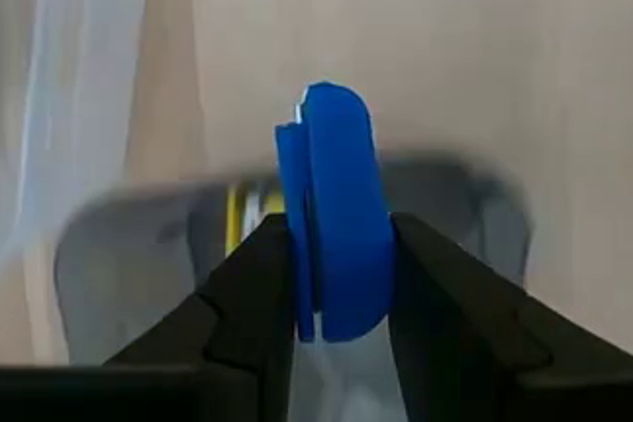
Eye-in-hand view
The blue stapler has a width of 0.016 m.
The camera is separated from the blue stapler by 0.098 m.
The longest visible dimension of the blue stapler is 0.041 m.
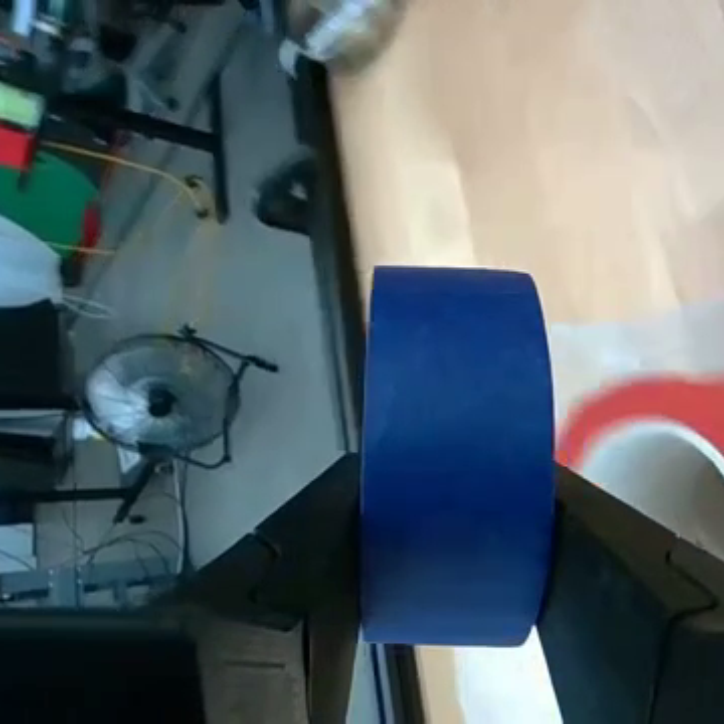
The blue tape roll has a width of 0.024 m.
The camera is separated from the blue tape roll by 0.084 m.
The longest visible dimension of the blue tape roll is 0.056 m.
